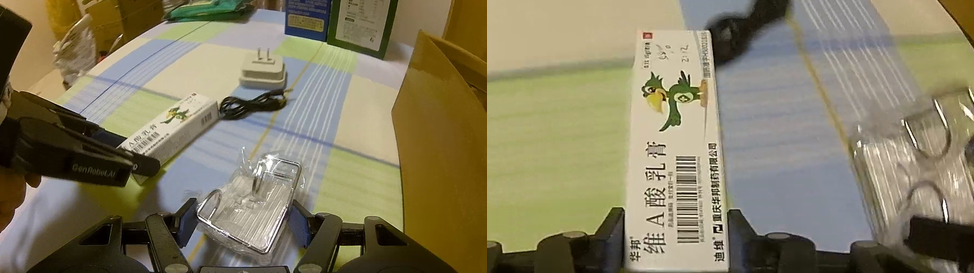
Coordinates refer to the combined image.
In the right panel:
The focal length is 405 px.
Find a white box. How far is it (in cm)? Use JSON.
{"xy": [675, 153], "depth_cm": 15.9}
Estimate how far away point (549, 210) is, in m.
0.173
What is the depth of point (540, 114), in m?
0.201
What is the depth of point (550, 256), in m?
0.089
